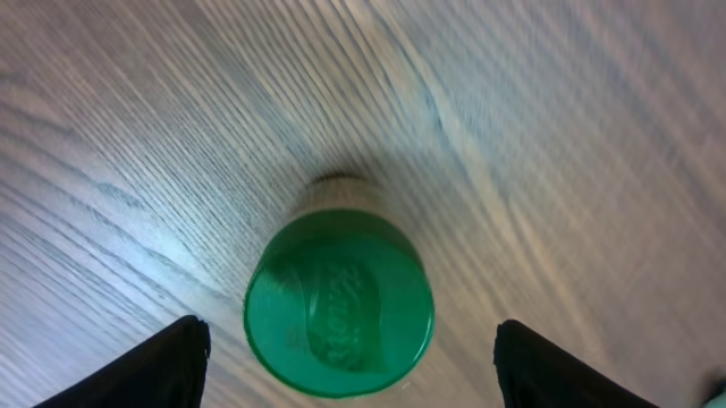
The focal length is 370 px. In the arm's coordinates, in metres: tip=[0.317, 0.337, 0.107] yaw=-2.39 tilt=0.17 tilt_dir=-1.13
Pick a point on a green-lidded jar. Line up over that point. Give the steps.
Green-lidded jar: at (338, 311)
Spot straight below the gripper: (355, 291)
Offset right in the image ≈ -0.005 m
Offset up in the image ≈ -0.006 m
Image right, in the arm's axes = (cos(yaw), sin(yaw)) = (cos(-2.39), sin(-2.39)) = (-0.731, -0.683)
Image up, in the arm's axes = (-sin(yaw), cos(yaw)) = (0.683, -0.731)
Move = offset right × image right + offset up × image up = -0.005 × (-0.731, -0.683) + (-0.006) × (0.683, -0.731) = (0.000, 0.008) m
Target = tip + move = (0.317, 0.337) + (0.000, 0.008) = (0.317, 0.345) m
Distance to move = √(0.000² + 0.008²) = 0.008 m
Lined up before moving (within 0.02 m)? 0.008 < 0.02, so yes
